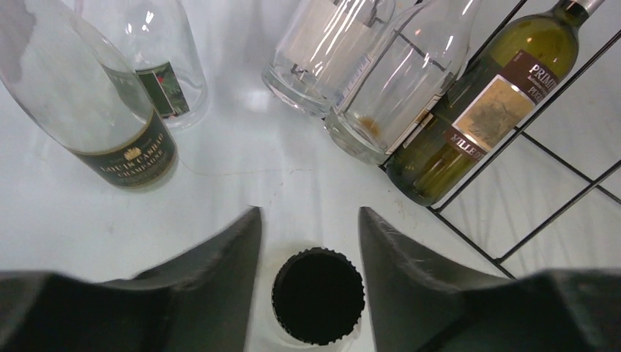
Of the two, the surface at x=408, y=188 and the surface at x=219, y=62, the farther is the surface at x=219, y=62.
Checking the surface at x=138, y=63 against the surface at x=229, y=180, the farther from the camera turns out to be the surface at x=229, y=180.
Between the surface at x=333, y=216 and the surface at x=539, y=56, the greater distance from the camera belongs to the surface at x=333, y=216.
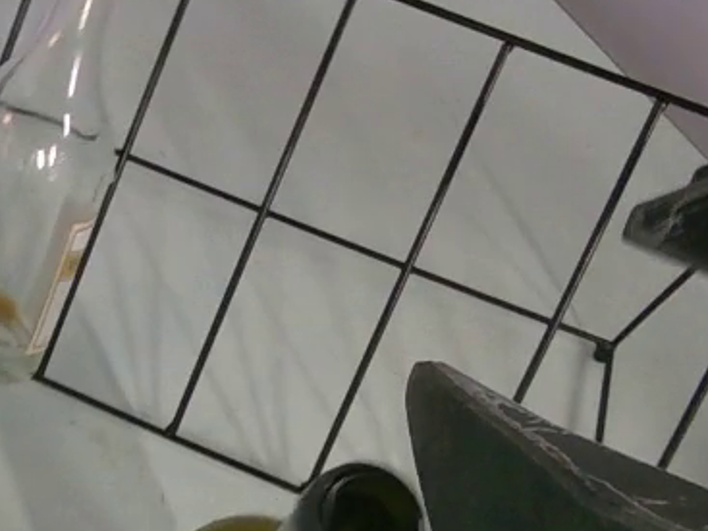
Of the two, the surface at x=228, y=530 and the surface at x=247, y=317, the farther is the surface at x=247, y=317.
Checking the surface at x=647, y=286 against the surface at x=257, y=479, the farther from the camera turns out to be the surface at x=647, y=286.
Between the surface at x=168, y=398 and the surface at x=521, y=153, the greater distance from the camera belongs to the surface at x=521, y=153.
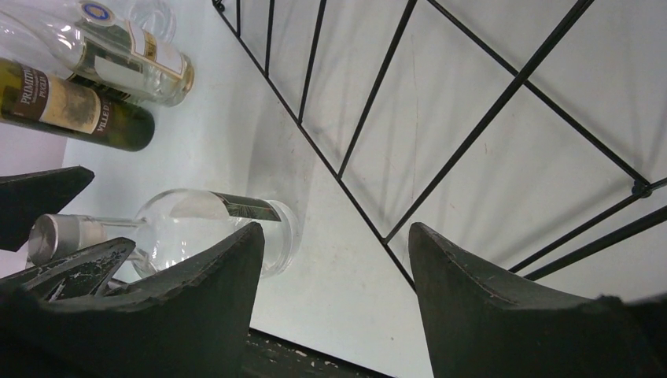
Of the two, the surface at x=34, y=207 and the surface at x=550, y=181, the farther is the surface at x=550, y=181.
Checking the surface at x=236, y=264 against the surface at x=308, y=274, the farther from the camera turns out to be the surface at x=308, y=274.
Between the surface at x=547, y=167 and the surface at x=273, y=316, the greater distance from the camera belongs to the surface at x=273, y=316.
